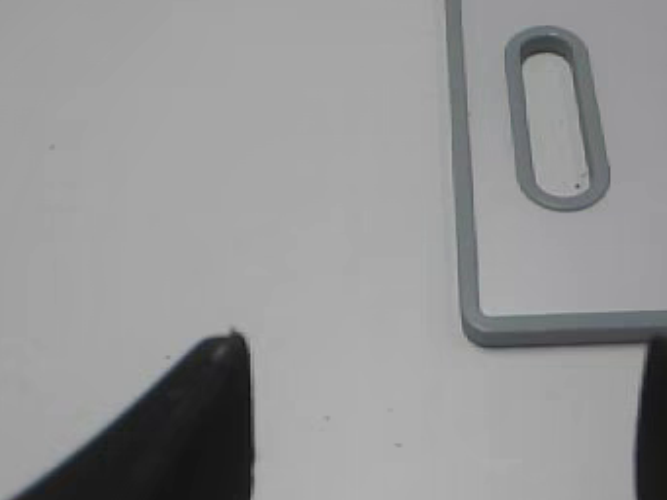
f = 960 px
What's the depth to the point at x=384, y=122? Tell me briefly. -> Around 444 mm.
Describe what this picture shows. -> A flat board with a grey rim and a rounded slot lies on a plain white surface, with two dark gripper fingers at the bottom of the view.
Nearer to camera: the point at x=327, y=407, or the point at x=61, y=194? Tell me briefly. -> The point at x=327, y=407, by the look of it.
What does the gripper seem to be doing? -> Possibly approaching the board to grasp it.
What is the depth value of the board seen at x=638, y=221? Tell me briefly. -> 389 mm or so.
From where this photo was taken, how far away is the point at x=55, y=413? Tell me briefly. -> The depth is 383 mm.
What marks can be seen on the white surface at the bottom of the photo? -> There are a few tiny dark specks scattered on it.
